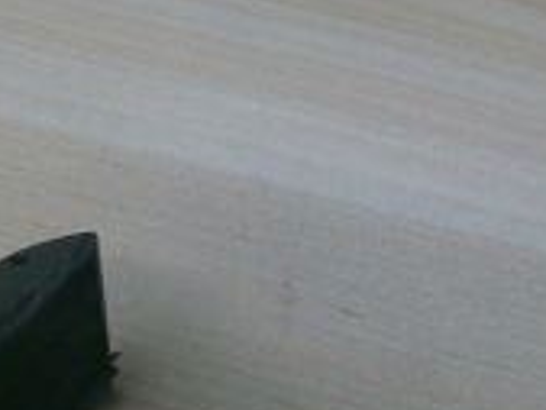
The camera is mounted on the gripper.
[request] how far away is pixel 408,85 from the camera in this shot
Options: 5.8 centimetres | 25.7 centimetres | 12.2 centimetres | 2.7 centimetres
[reply] 12.2 centimetres
[request] Estimate how far pixel 408,85 lies from pixel 43,353 in the physical scene.
Options: 5.3 centimetres | 11.2 centimetres | 7.7 centimetres | 16.3 centimetres
[reply] 7.7 centimetres
[request] What's the range from the camera to pixel 240,366?
Options: 10.0 centimetres | 6.7 centimetres
[reply] 10.0 centimetres
[request] Estimate how far from the lens pixel 21,282 is.
Options: 3.7 centimetres | 7.5 centimetres
[reply] 7.5 centimetres
[request] What depth does the camera see pixel 43,353 at?
Options: 7.2 centimetres | 21.5 centimetres | 12.4 centimetres
[reply] 7.2 centimetres
[request] Based on this photo, what's the distance between pixel 33,201 and pixel 21,282?
Options: 4.4 centimetres | 9.2 centimetres | 39.9 centimetres | 19.2 centimetres
[reply] 4.4 centimetres
[request] distance camera pixel 163,195
Options: 6.8 centimetres | 11.5 centimetres | 19.4 centimetres | 4.0 centimetres
[reply] 11.5 centimetres
[request] Estimate depth: pixel 33,201.
Options: 6.5 centimetres | 37.9 centimetres | 11.6 centimetres | 21.0 centimetres
[reply] 11.6 centimetres
